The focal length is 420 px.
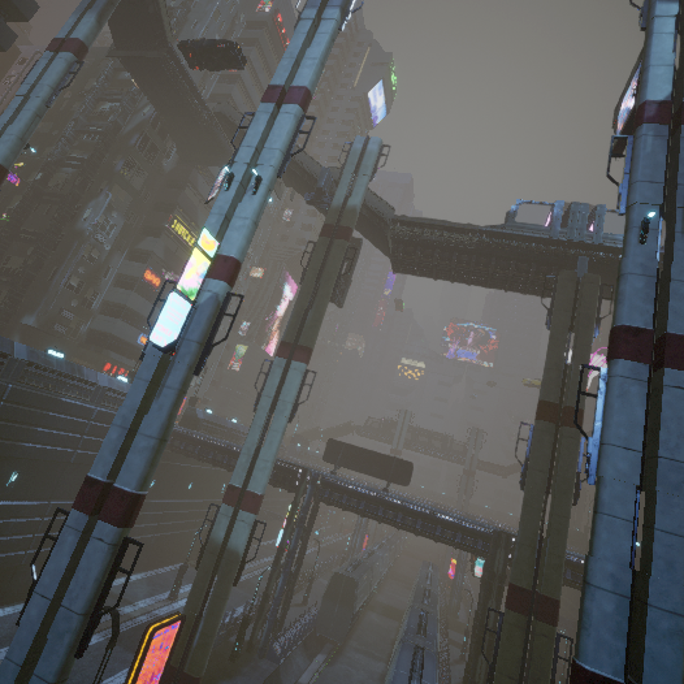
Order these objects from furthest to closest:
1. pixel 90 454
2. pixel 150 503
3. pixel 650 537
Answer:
1. pixel 150 503
2. pixel 90 454
3. pixel 650 537

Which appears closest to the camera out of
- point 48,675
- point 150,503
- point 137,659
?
point 48,675

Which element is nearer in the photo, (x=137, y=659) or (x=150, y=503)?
(x=137, y=659)

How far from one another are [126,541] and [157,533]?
26.7 meters

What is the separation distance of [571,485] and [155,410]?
19222 millimetres

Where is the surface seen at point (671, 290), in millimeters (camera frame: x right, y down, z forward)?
(9962, -1557, 12318)

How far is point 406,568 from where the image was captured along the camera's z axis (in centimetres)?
7856

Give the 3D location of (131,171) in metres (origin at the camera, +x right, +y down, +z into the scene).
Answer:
(-19.72, -16.12, 39.41)

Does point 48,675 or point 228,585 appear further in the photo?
point 228,585

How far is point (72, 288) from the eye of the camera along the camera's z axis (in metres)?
36.4

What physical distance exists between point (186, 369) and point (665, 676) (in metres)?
15.7

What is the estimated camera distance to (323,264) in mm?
27907

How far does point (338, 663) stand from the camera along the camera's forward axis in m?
32.7

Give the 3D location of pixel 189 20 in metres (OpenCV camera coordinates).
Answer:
(-16.04, -33.91, 43.75)

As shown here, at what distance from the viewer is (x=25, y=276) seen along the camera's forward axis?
33.8 m

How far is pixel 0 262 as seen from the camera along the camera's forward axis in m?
36.2

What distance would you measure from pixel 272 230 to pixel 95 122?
34.3 meters

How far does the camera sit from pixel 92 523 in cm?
1412

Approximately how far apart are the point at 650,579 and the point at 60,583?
55.3 ft

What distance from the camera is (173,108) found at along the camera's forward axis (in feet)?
124

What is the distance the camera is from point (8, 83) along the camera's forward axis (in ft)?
154

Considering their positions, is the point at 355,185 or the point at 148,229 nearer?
the point at 355,185

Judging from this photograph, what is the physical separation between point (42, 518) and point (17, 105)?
23813mm
